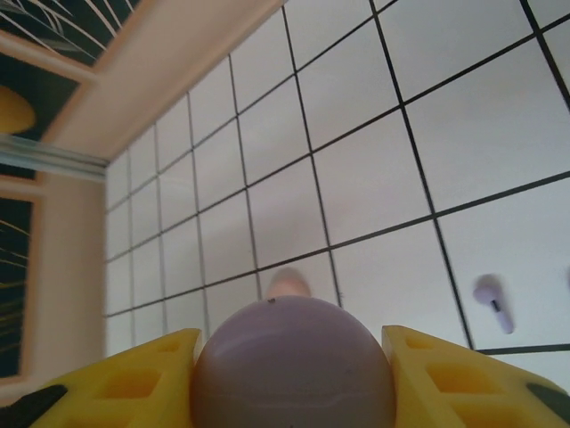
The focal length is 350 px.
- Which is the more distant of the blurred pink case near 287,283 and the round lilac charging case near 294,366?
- The blurred pink case
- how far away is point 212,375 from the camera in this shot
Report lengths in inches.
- About 3.1 inches
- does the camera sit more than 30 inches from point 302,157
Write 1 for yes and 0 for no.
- 0
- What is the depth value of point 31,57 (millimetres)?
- About 483 millimetres
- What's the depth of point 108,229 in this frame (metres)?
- About 0.680 metres
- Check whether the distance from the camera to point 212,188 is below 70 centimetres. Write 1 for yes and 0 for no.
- 1
